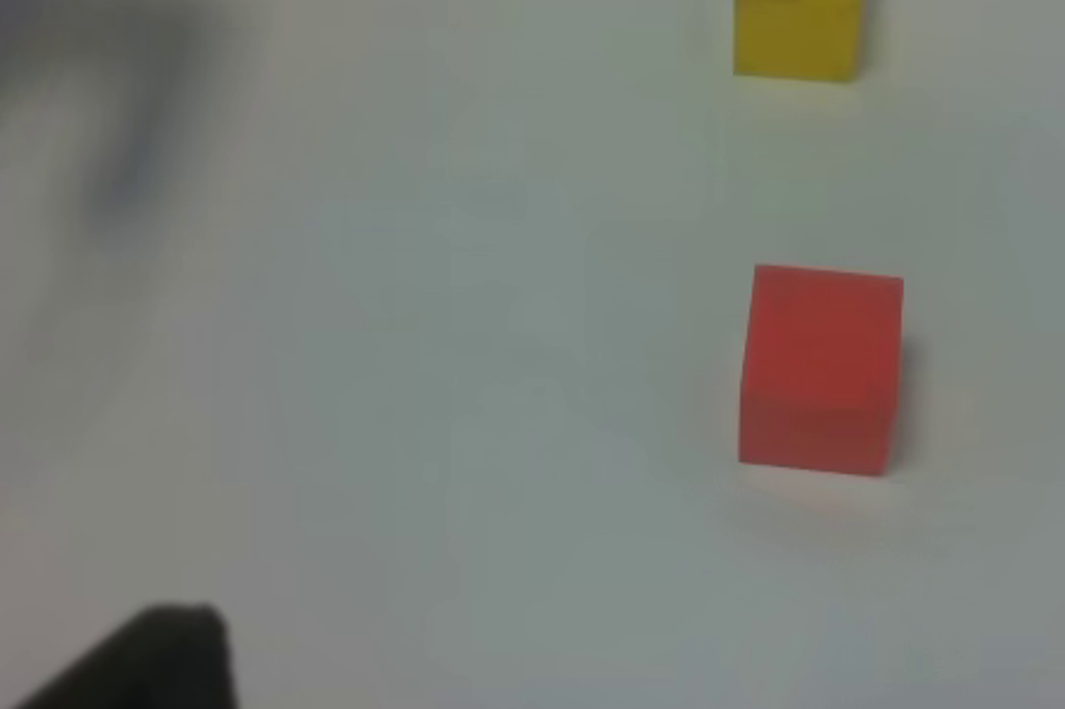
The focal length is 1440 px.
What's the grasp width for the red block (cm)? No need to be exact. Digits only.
4
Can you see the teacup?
Nope.
